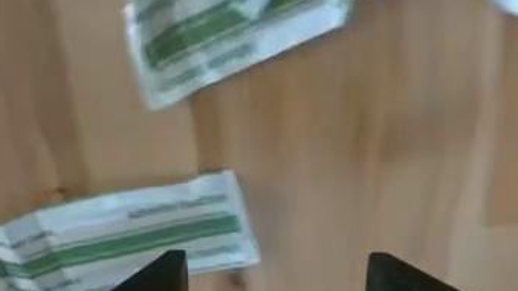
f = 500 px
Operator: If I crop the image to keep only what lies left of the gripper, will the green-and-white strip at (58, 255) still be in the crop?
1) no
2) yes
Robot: 2
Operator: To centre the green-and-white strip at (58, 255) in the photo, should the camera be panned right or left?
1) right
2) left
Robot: 2
